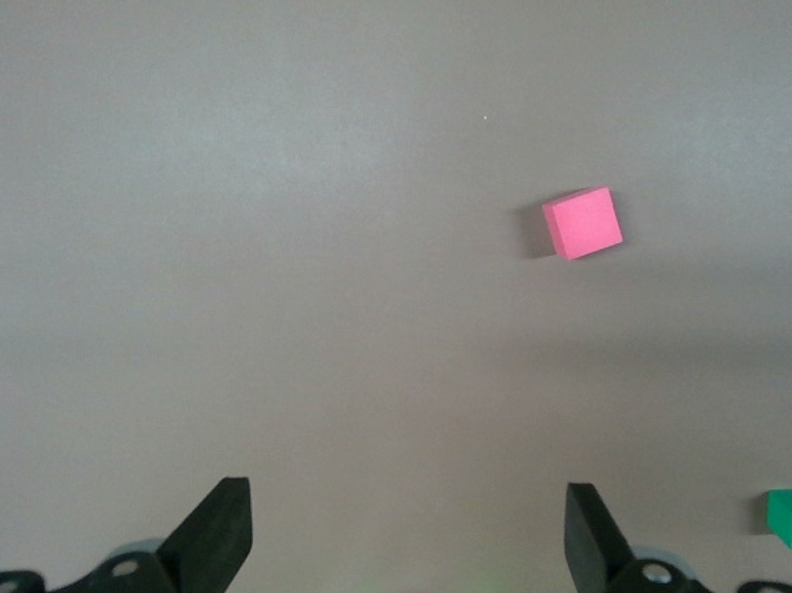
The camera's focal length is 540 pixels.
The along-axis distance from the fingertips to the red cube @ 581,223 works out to 0.397 m.
